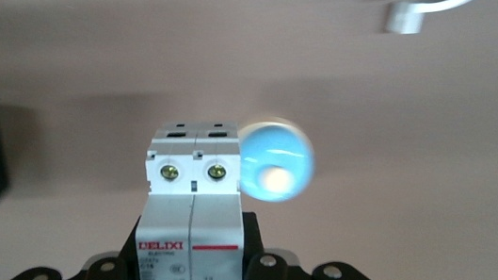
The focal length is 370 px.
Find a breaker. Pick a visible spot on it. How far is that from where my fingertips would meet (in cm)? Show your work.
Where the fingertips would meet: pixel (196, 232), depth ≈ 16.4 cm
Breaker: pixel (190, 229), depth ≈ 11.6 cm
Forward = object depth − fingertip depth = 11.6 − 16.4 = -4.8 cm
Right of the fingertips ≈ 0.1 cm
Down from the fingertips ≈ -1.8 cm
Distance = √(forward² + right² + down²) = √((-4.8)² + 0.1² + (-1.8)²) = 5.1 cm
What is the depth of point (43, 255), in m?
0.325
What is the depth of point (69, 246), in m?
0.322
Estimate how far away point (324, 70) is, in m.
0.275
